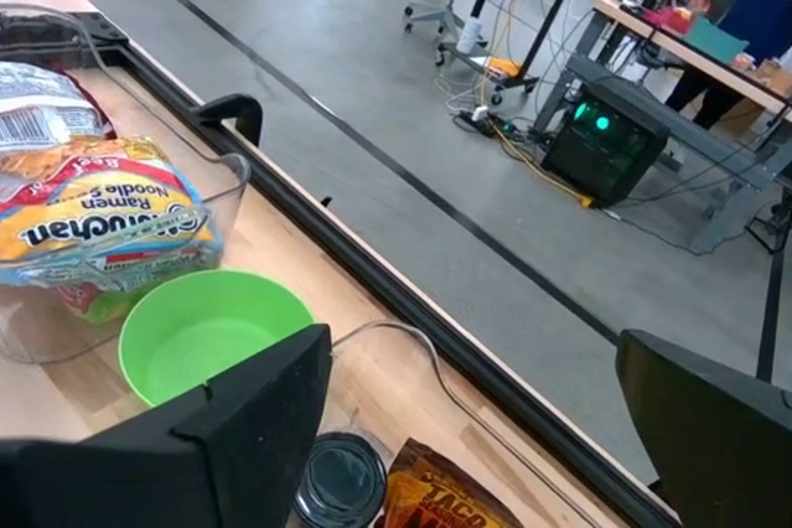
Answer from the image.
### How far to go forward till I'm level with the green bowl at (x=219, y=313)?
Roughly 8.8 inches.

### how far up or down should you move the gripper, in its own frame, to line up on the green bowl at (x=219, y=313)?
Down by 4.0 inches.

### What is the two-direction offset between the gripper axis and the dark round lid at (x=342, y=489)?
Left by 2.0 inches, down by 4.3 inches.

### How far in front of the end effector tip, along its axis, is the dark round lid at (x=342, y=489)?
Roughly 2.5 inches.

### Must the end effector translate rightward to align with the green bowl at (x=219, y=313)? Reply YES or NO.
NO.

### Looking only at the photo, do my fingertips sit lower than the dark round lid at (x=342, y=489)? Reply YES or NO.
NO.

